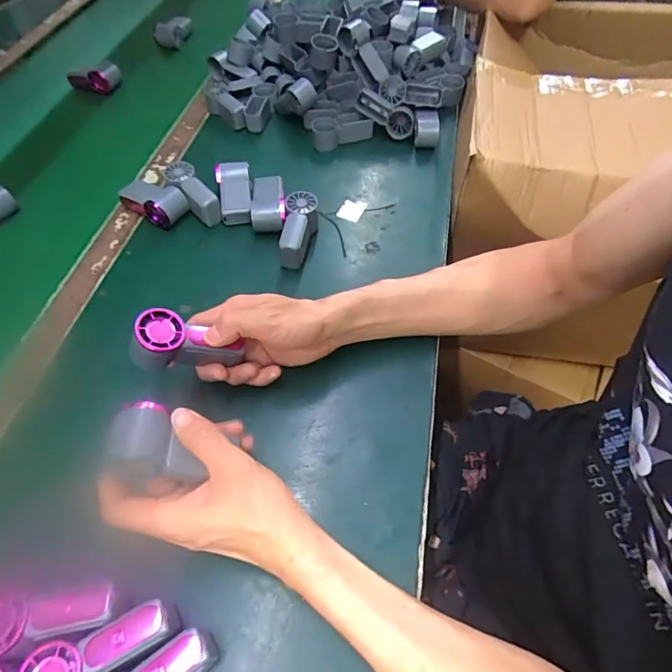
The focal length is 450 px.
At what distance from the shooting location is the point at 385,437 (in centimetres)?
42.5

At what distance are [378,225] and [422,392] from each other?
9.56 inches

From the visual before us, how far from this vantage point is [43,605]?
12.24 inches

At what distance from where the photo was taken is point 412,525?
0.379m

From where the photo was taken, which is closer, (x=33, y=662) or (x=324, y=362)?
(x=33, y=662)

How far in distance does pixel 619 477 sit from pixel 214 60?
834 mm

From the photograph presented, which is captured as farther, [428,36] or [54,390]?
[428,36]

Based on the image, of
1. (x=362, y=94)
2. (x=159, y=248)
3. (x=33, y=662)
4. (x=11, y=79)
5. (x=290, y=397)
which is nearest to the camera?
(x=33, y=662)

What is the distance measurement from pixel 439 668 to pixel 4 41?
1.464 m

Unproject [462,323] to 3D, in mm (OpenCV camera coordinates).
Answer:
(130, -13, 458)

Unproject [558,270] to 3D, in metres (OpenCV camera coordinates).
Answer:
(0.218, -0.064, 0.438)

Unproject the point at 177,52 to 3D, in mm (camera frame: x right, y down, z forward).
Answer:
(-312, -558, 877)

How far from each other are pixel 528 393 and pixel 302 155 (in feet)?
2.008

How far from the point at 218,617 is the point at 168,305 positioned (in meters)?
0.317

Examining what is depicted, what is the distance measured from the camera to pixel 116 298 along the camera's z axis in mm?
514

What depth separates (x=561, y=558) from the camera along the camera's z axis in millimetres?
383

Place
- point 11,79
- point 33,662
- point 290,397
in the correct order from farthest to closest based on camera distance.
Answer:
point 11,79 → point 290,397 → point 33,662

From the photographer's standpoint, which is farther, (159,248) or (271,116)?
(271,116)

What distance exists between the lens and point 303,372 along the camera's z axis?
1.473 ft

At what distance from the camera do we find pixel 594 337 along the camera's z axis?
822 millimetres

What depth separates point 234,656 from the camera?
329mm

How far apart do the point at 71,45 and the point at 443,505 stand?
50.82 inches

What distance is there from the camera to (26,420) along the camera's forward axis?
1.385 ft
